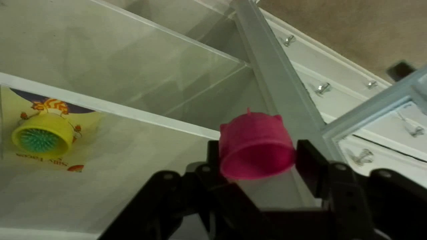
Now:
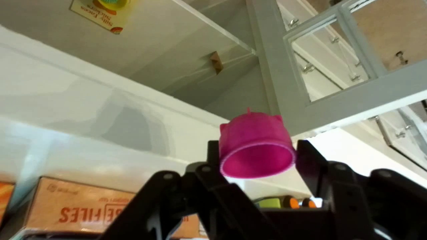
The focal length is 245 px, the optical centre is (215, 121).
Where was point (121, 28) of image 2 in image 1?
[80, 167]
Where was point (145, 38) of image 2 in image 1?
[118, 169]
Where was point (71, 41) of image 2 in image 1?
[19, 191]
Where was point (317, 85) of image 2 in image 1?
hidden
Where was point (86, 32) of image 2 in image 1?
[35, 178]
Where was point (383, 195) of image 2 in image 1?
on the gripper
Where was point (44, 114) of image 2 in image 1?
out of view
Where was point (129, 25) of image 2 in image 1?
[90, 161]
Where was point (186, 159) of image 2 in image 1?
out of view
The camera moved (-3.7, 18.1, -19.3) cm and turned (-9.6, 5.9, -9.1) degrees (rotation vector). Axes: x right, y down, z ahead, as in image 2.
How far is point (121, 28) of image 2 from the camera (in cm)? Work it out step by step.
Same point in image 1: (80, 167)
Lens distortion: small
Corrected for the turn = (80, 167) rotated by (9.6, -5.9, 9.1) degrees = (44, 102)
Shift in x = 44 − 121 = -77 px
Pixels from centre = 44 − 215 = -171 px
Depth = (focal length × move right − pixels from centre × move ahead) / shift = (245 × (-3.7) − (-171) × (-19.3)) / (-77) = (-906.5 − 3300.3) / (-77) = -4206.8 / (-77) = 54.6 cm
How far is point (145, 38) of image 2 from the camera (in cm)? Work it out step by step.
Same point in image 1: (118, 169)
Lens distortion: small
Corrected for the turn = (118, 169) rotated by (9.6, -5.9, 9.1) degrees = (86, 110)
Shift in y = 110 − 38 = 72 px
Pixels from centre = 110 − 121 = -11 px
Depth = (focal length × move down − pixels from centre × move ahead) / shift = (245 × 18.1 − (-11) × (-19.3)) / 72 = (4434.5 − 212.3) / 72 = 4222.2 / 72 = 58.6 cm
